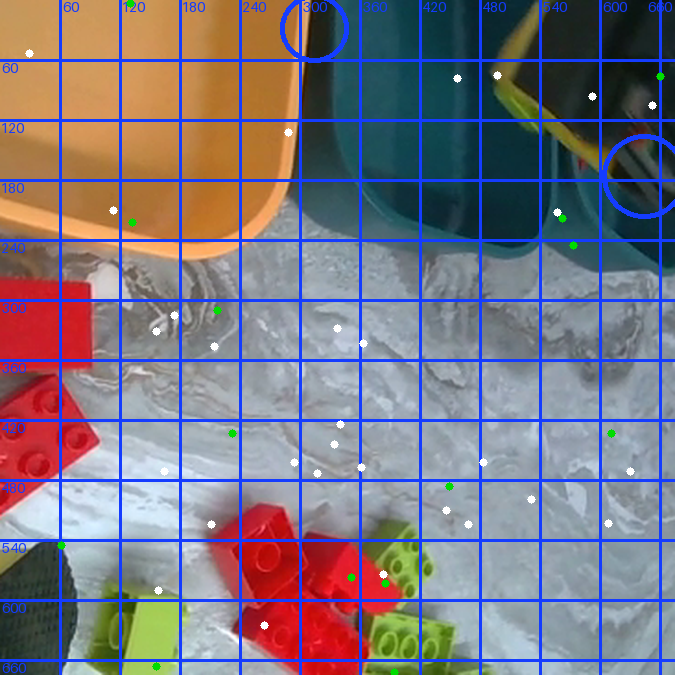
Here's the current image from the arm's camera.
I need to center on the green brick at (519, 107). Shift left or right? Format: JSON {"result": "right"}
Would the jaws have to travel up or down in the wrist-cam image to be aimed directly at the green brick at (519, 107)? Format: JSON {"result": "up"}
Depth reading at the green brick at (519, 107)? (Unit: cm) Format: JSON {"result_cm": 31.0}
